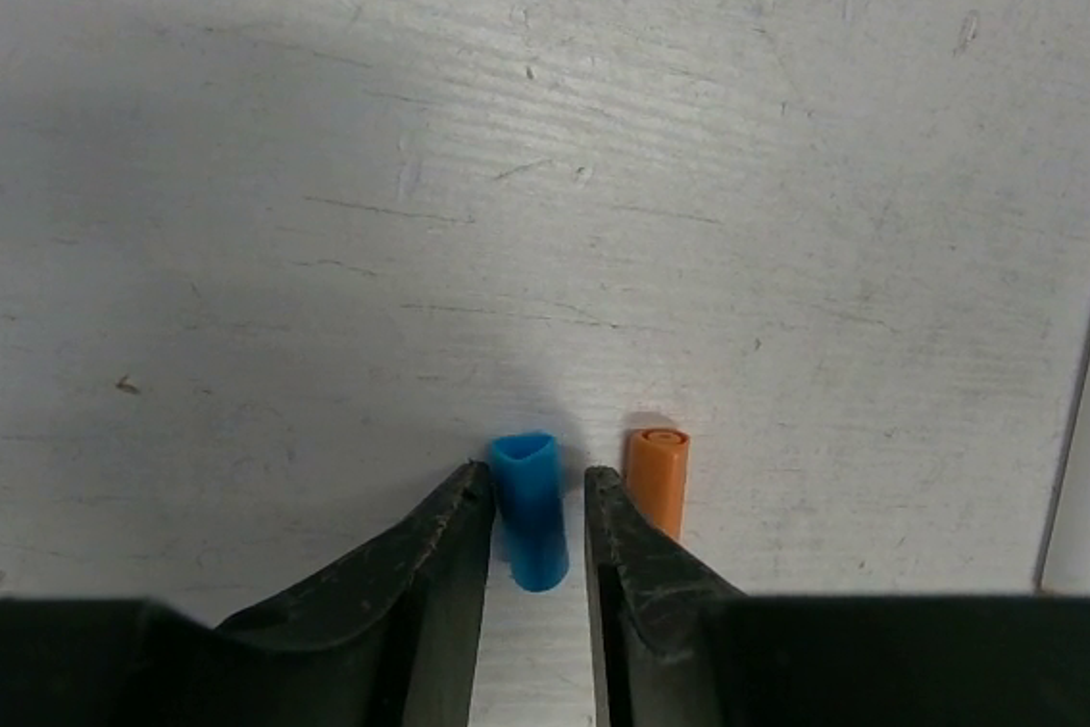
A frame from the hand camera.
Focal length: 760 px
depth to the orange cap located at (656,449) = 6 inches
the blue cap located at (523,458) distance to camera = 6 inches
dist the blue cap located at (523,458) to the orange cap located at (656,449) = 1 inch
